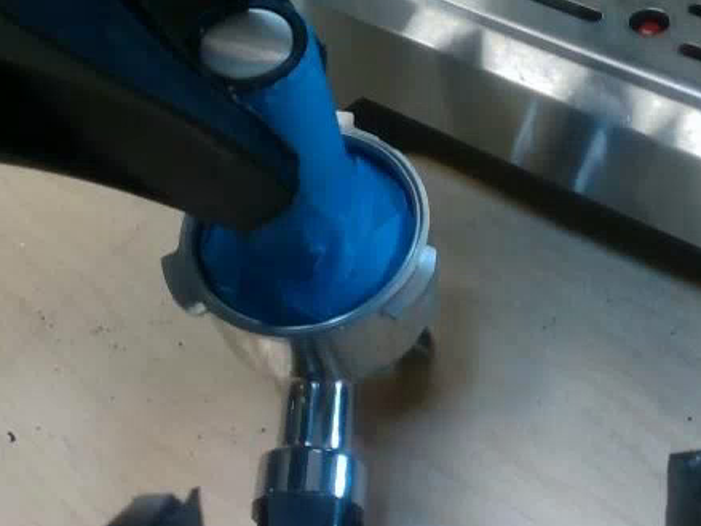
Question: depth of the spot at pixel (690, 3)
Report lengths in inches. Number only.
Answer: 10.6

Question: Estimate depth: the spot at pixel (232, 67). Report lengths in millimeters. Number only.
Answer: 196

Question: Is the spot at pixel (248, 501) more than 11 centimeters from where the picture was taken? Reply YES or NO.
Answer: YES.

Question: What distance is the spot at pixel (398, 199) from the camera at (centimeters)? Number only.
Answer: 22.4

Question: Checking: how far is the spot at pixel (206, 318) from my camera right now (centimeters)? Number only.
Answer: 30.0

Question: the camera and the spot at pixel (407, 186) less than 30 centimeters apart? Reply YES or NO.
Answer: YES.

